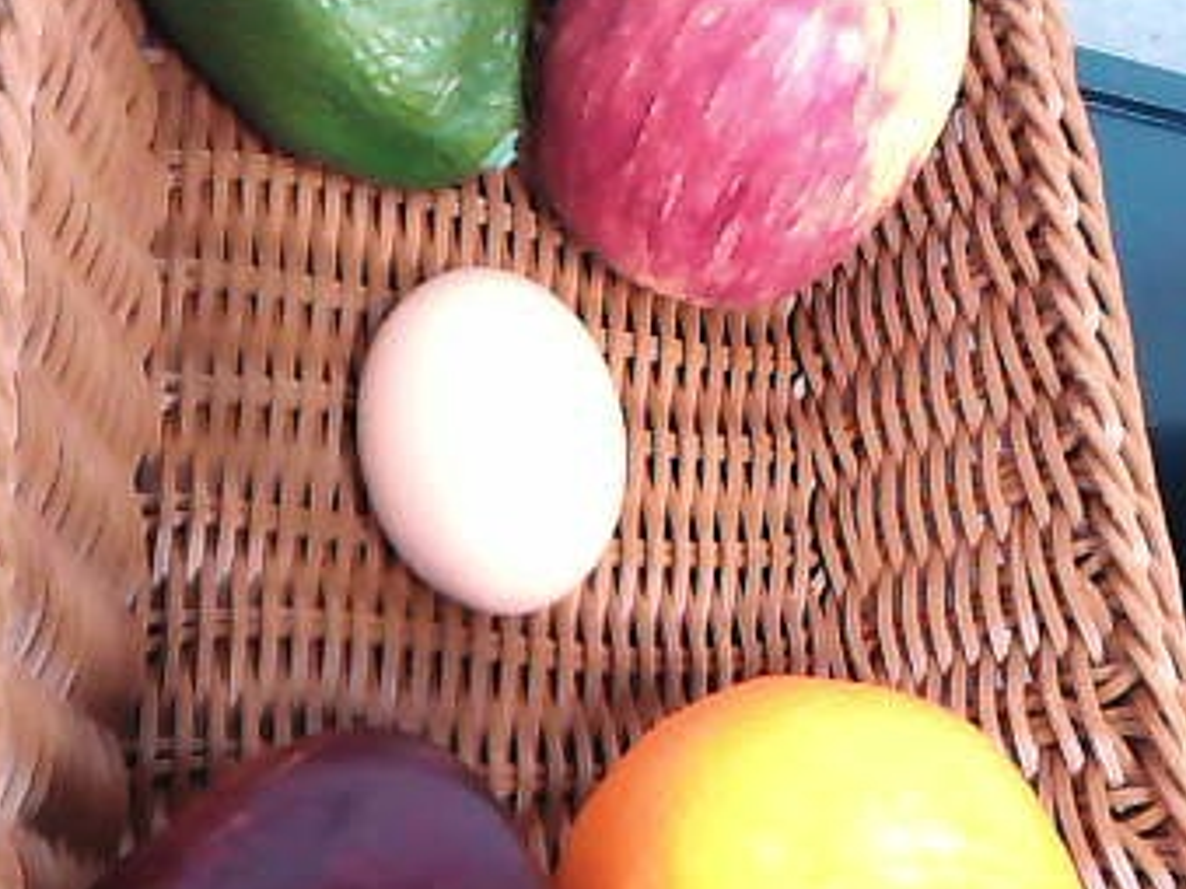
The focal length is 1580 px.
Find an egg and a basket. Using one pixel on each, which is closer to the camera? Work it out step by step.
Egg: pixel (488, 414), depth ≈ 24.9 cm
Basket: pixel (893, 477), depth ≈ 30.0 cm
Depths: 24.9 < 30.0
Closer to the camera: egg
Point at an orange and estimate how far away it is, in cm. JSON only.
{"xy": [823, 845], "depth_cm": 21.7}
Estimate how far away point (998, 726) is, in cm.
27.4
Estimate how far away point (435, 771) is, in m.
0.20
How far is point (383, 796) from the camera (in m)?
0.20
